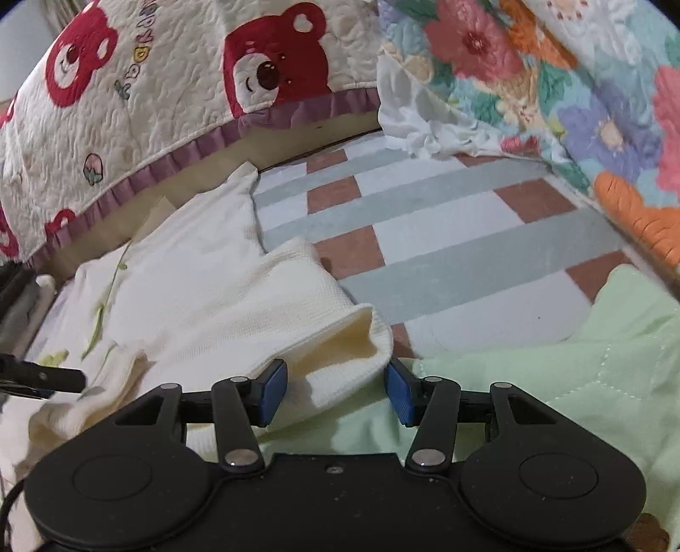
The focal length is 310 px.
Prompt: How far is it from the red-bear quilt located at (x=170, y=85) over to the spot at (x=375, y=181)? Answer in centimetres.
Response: ~42.4cm

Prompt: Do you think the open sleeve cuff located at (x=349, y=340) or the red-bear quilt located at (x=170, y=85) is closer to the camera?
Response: The open sleeve cuff

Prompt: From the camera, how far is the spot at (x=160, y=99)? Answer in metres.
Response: ~0.442m

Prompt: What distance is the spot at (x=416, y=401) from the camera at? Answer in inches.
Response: ~3.8in

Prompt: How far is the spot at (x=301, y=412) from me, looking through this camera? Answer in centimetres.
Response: ~13.7cm

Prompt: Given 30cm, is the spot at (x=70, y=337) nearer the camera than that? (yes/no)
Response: No

